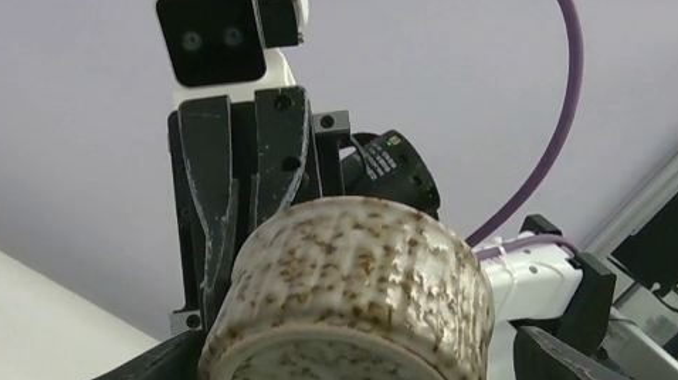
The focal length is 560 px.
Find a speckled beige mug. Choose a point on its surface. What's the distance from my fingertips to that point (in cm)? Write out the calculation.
Where the fingertips would meet: pixel (358, 341), depth ≈ 14.9 cm
Speckled beige mug: pixel (342, 365), depth ≈ 11.4 cm
Forward = object depth − fingertip depth = 11.4 − 14.9 = -3.5 cm
Right of the fingertips ≈ -0.3 cm
Down from the fingertips ≈ 0.0 cm
Total distance = √(forward² + right² + down²) = √((-3.5)² + (-0.3)² + 0.0²) = 3.5 cm
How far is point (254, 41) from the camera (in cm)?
24.4
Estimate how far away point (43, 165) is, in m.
0.67
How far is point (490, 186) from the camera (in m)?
0.77
